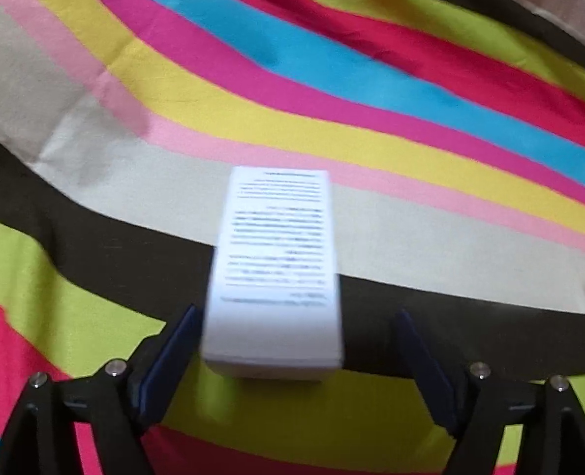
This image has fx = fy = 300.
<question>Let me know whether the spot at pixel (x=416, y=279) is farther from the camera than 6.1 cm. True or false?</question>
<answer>True</answer>
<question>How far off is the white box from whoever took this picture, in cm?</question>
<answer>From the viewpoint of this photo, the white box is 10.0 cm away.</answer>
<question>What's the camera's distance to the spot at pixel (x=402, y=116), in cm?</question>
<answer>The distance between the camera and the spot at pixel (x=402, y=116) comes out to 23.6 cm.</answer>
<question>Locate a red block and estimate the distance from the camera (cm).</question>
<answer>This photo doesn't show any red block.</answer>
